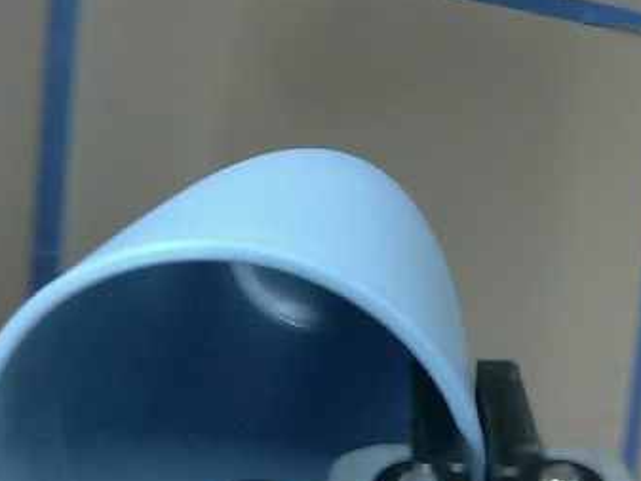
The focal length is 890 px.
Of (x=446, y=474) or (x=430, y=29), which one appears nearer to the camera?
(x=446, y=474)

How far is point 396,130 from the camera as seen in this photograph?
1.081 feet

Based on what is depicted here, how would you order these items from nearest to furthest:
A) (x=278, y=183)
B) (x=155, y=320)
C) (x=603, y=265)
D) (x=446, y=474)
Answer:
(x=446, y=474) → (x=278, y=183) → (x=155, y=320) → (x=603, y=265)

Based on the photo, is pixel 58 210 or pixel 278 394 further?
pixel 58 210

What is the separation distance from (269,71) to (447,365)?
0.202 meters

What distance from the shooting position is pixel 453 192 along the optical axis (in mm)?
339

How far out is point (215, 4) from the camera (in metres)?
0.307

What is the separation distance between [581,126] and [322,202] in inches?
8.26

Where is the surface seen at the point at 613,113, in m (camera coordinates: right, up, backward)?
(0.119, 0.052, -0.351)

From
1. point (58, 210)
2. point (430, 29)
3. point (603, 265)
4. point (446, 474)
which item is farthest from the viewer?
point (603, 265)

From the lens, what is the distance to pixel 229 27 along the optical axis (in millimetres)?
309

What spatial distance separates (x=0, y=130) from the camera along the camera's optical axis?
297 mm

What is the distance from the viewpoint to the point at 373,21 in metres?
0.321

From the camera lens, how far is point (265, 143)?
318 millimetres

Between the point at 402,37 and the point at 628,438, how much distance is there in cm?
19.6

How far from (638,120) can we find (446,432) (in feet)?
0.854

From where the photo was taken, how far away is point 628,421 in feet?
1.224

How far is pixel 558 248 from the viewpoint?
0.353 metres

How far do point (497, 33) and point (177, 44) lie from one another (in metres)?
0.120

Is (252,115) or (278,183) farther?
(252,115)

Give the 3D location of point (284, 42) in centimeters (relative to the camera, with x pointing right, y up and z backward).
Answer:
(-1.3, 7.0, -31.5)

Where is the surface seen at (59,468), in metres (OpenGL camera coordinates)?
(-0.046, -0.040, -0.164)

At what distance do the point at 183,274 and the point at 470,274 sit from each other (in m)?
0.153
